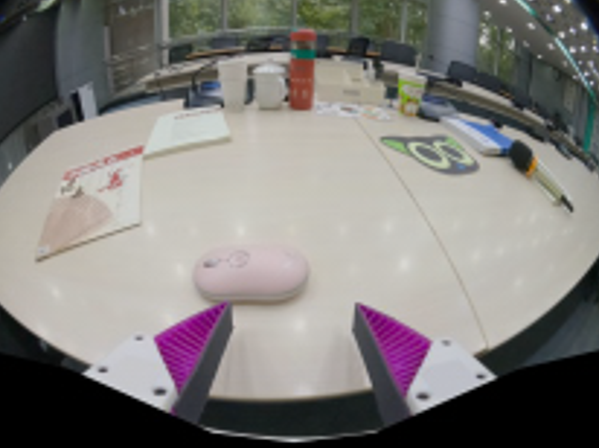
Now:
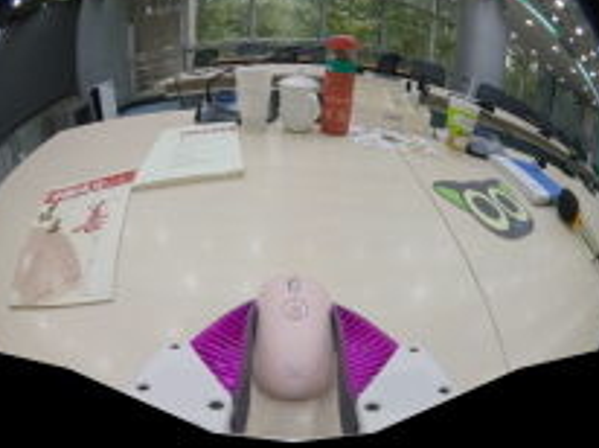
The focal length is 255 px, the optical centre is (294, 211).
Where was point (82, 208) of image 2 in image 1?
[102, 176]
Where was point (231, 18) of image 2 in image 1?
[202, 12]
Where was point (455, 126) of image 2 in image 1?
[404, 95]
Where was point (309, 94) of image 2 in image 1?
[278, 78]
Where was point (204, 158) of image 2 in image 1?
[199, 131]
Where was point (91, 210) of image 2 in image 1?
[110, 176]
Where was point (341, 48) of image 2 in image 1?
[302, 39]
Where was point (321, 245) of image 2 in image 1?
[289, 177]
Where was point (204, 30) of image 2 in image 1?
[177, 26]
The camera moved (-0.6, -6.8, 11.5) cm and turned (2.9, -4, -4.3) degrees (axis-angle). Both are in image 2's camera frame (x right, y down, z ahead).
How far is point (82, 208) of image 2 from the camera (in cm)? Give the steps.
In image 1: (102, 176)
Lens distortion: too large to triangulate
Estimated depth ≈ 29.1 cm
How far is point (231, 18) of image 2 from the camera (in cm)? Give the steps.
In image 1: (202, 12)
Lens distortion: too large to triangulate
Estimated depth ≈ 385.1 cm
